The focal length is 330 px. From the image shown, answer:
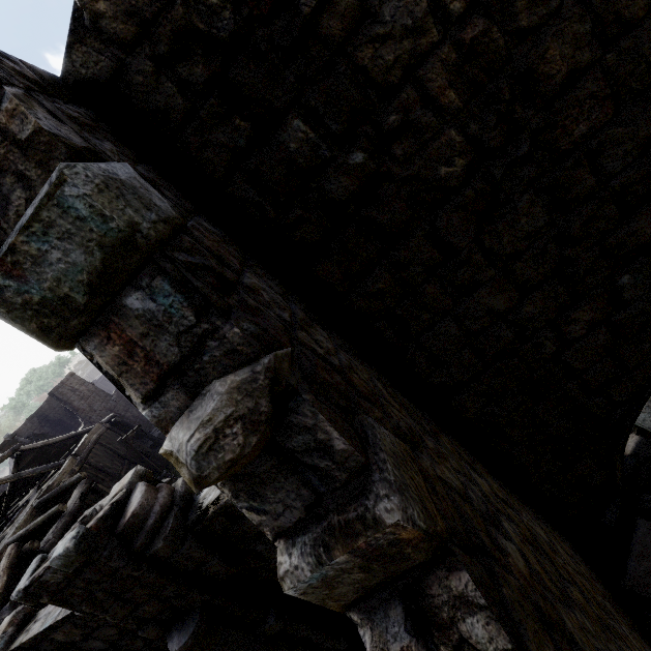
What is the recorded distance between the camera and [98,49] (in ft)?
7.45

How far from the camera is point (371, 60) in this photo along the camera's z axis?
2.45 m

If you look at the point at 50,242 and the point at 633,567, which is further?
the point at 633,567

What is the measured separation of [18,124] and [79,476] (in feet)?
66.1

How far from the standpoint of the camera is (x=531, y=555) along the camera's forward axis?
279cm

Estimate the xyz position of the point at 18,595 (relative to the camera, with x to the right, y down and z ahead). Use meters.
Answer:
(-3.86, 3.40, 4.17)

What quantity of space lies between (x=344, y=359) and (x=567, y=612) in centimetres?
246

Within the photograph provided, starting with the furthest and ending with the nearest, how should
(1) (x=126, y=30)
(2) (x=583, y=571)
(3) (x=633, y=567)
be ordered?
(3) (x=633, y=567) → (2) (x=583, y=571) → (1) (x=126, y=30)

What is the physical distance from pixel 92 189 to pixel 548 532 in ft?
19.1

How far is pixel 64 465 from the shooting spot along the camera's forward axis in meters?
19.7

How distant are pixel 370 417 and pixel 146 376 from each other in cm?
130

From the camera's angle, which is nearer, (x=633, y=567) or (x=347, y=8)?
(x=347, y=8)

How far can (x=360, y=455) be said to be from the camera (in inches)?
65.6

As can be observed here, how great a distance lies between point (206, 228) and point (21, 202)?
1001 mm

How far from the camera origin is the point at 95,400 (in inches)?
1309

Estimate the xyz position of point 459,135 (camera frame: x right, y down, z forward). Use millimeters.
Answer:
(1101, -1566, 2731)

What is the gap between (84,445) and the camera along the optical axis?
21.9 metres

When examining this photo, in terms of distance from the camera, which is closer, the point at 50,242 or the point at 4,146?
the point at 50,242

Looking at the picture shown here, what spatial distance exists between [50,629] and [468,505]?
23.0 ft

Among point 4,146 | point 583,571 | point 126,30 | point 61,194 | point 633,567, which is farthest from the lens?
point 633,567

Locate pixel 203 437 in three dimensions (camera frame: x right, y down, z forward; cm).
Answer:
(-54, 50, 147)

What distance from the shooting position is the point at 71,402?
3097 centimetres

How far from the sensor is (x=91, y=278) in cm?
158
